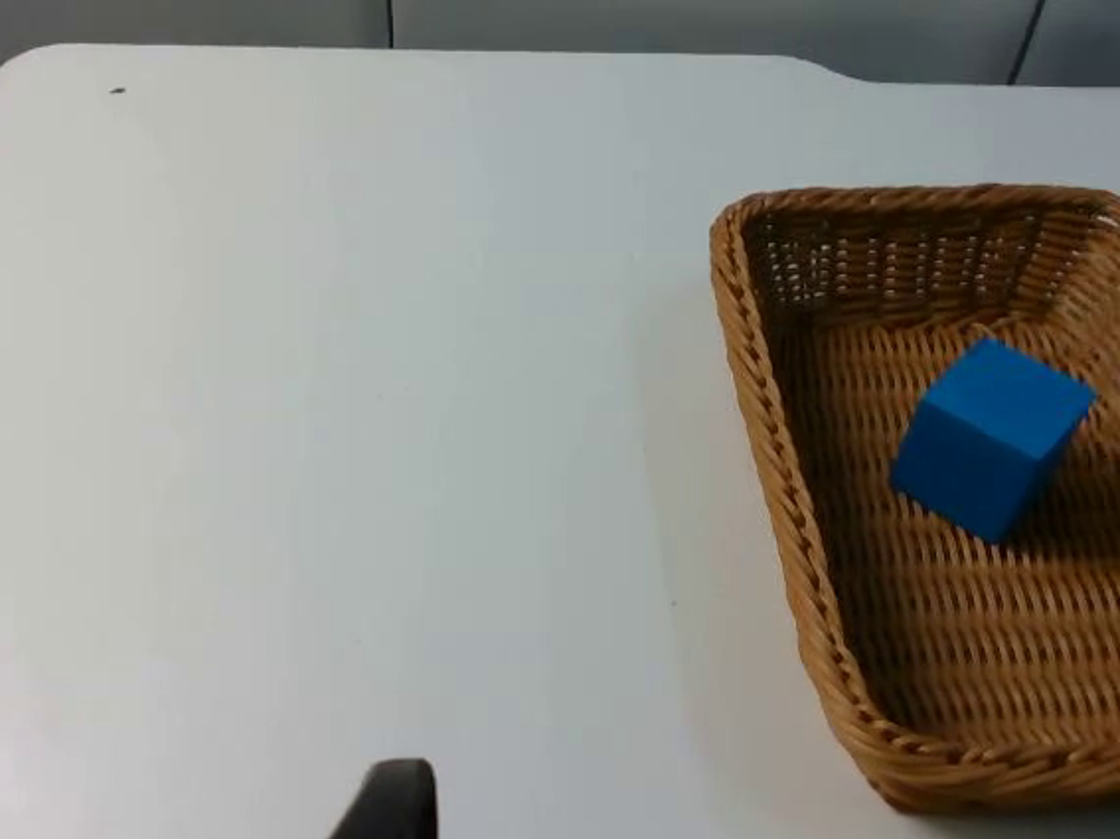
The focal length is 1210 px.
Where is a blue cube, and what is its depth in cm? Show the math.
Location: (990, 435)
Edges: (939, 514), (1032, 360)
Apparent size = √((1032 - 939)² + (514 - 360)²) = 180 px
Real size ≈ 7.0 cm
Depth = focal length × real size / apparent size = 1210 × 7.0 / 180 = 47.1 cm
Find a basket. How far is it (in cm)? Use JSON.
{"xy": [773, 455], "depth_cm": 45.7}
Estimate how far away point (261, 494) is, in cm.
53.2
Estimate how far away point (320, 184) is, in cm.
68.2
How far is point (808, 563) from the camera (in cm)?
42.1
